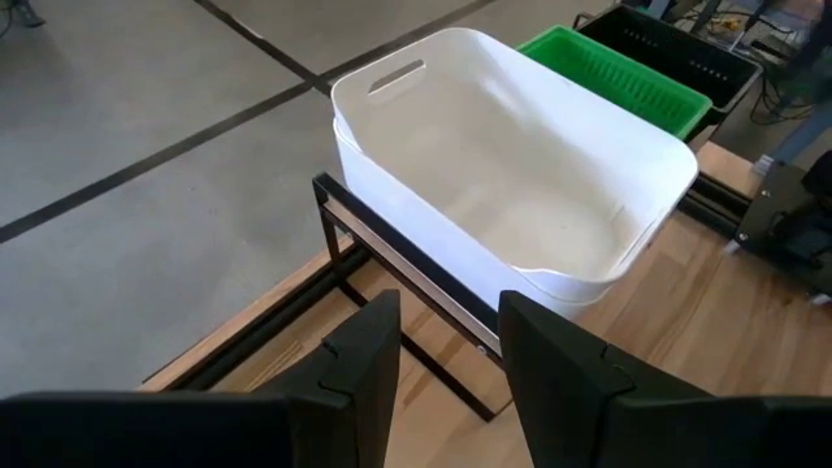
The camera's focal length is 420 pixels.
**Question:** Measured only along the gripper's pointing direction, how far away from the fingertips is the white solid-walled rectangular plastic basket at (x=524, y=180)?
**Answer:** ~26.0 centimeters

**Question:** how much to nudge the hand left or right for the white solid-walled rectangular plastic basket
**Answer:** 7.9 centimeters right

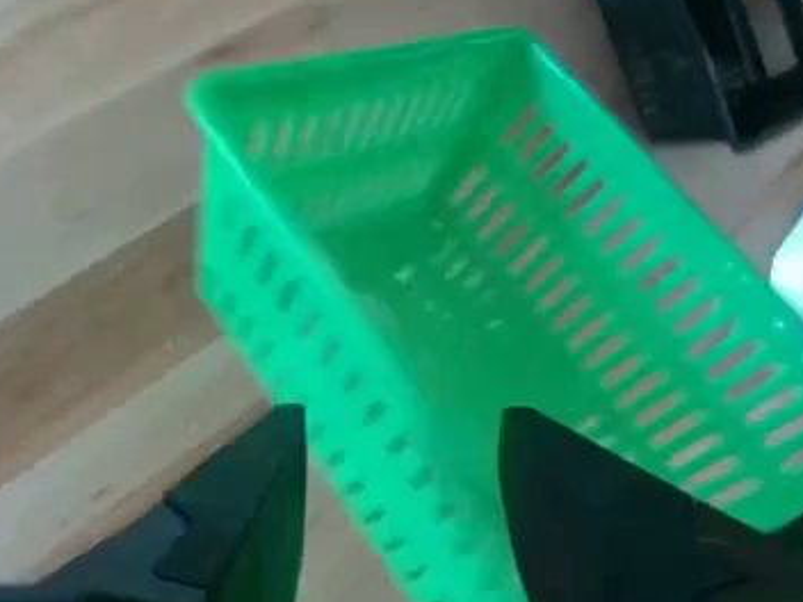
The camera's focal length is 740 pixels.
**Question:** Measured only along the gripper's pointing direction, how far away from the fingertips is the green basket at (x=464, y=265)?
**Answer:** ~14.6 centimeters

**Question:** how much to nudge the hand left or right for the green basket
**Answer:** 2.8 centimeters right

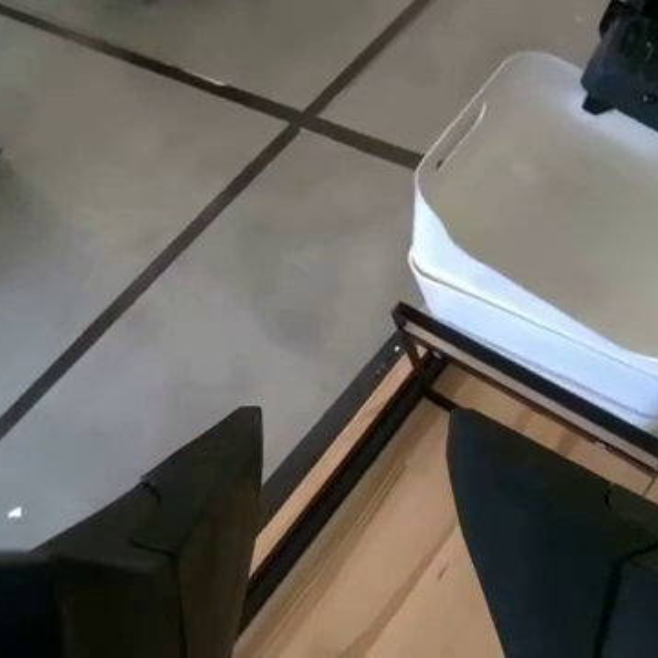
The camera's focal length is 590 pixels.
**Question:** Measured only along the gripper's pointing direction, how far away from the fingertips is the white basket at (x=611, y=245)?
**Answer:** ~32.1 centimeters

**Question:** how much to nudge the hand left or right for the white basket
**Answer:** 20.1 centimeters right

